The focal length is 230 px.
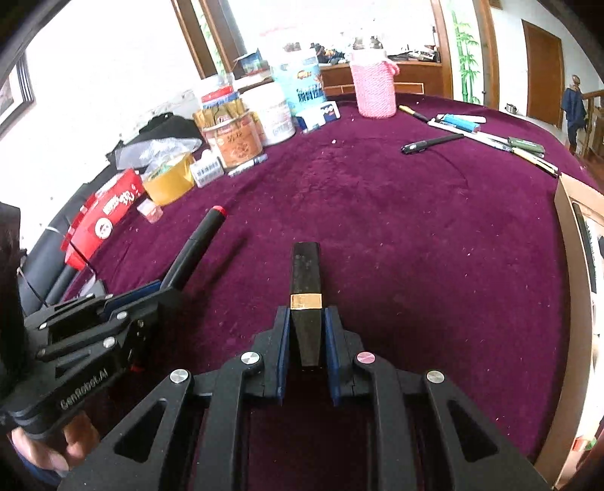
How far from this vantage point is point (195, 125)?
117.7 cm

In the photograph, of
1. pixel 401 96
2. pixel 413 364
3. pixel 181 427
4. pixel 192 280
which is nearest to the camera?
pixel 181 427

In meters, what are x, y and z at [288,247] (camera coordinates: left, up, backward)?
(0.013, 0.006, -0.199)

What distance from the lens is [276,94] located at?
1.071ft

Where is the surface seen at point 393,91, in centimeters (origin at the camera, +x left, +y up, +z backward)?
(-17.4, 31.5, -34.0)

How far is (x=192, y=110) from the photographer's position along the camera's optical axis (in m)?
1.35

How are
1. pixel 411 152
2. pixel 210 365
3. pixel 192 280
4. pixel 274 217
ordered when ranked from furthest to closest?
pixel 411 152 → pixel 274 217 → pixel 192 280 → pixel 210 365

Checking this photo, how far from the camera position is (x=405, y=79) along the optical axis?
773mm

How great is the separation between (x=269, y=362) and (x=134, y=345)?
0.09 metres

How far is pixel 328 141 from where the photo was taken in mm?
335

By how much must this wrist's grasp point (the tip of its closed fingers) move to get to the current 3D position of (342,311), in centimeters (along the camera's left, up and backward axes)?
(-2.5, 0.0, -2.0)

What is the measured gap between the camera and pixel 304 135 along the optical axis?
1.236ft

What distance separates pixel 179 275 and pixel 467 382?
20.0 cm

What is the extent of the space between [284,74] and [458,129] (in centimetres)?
33.4

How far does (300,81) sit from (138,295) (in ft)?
1.44

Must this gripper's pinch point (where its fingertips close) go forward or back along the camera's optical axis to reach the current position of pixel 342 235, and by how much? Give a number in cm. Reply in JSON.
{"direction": "forward", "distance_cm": 6.4}

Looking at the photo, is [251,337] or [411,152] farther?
[411,152]

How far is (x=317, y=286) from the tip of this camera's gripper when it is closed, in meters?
0.02

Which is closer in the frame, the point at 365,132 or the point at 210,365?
the point at 210,365

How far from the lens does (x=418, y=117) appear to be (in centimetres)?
34.8

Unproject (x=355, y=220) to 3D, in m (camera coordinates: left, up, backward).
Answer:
(-0.046, 0.031, -0.202)

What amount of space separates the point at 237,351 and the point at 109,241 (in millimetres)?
381

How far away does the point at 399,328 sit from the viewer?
130mm

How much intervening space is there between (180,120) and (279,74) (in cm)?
116.8

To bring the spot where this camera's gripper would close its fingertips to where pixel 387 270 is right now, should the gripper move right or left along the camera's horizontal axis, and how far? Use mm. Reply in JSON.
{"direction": "right", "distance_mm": 60}

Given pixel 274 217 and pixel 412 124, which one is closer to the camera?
pixel 274 217

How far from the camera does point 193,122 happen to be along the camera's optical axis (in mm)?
1174
